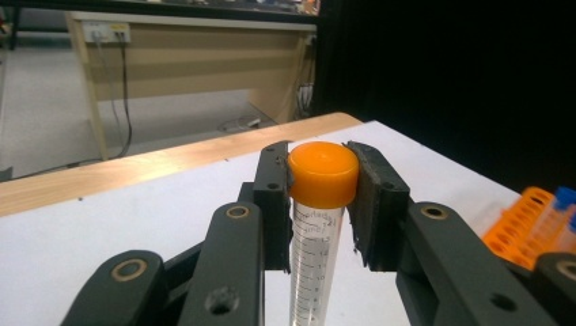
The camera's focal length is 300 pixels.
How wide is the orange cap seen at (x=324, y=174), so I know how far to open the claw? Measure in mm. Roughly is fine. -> 18 millimeters
